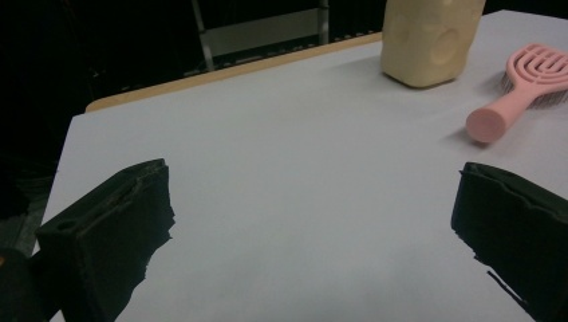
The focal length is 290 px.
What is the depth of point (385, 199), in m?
0.22
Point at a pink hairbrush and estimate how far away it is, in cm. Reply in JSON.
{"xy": [535, 77], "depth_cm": 29.4}
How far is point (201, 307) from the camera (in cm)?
16.4
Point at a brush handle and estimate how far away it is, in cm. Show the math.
Position in the image: (492, 118)
Endpoints: (494, 101), (508, 127)
Size in pixels = √((508 − 494)² + (127 − 101)²) = 30 px
Real size ≈ 2.6 cm
Depth = focal length × real size ÷ size in pixels = 290 × 2.6 ÷ 30 = 25.1 cm
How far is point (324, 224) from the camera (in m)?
0.20
